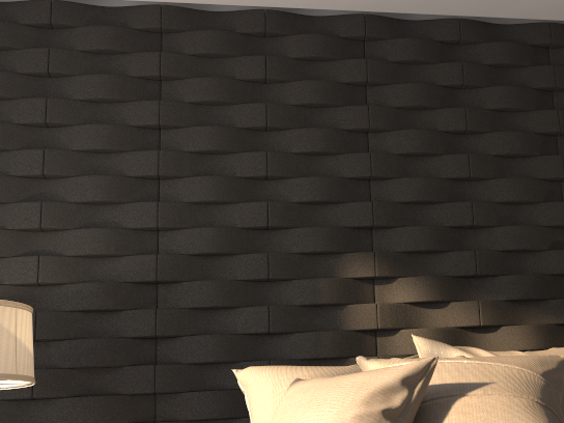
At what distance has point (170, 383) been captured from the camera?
334 cm

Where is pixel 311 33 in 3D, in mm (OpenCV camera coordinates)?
(123, -722, 3743)

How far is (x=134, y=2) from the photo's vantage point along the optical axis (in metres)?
3.79

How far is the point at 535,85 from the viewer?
371cm

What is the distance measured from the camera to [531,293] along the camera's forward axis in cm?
347

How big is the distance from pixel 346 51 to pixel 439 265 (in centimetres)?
95

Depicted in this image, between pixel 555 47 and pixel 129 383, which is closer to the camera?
pixel 129 383

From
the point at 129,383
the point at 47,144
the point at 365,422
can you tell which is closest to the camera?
the point at 365,422

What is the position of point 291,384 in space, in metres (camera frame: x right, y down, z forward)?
(0.03, 0.50, 2.65)

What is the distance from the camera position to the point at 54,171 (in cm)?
352

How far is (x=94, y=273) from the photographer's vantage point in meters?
3.46

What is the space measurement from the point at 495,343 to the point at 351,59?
127 cm

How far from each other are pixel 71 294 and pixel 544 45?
2.13m

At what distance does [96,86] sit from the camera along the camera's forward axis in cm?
360

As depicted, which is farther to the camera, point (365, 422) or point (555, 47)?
point (555, 47)

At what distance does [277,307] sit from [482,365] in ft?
3.52

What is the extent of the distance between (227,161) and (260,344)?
71 centimetres

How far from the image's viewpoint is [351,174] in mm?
3575

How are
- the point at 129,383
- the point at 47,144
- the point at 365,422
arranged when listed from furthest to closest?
the point at 47,144, the point at 129,383, the point at 365,422

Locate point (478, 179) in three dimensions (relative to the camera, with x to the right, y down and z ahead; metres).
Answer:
(0.79, -0.13, 3.62)

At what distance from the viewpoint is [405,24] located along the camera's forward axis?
3.78 metres

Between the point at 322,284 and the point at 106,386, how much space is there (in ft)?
2.74

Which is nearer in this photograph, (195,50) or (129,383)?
(129,383)
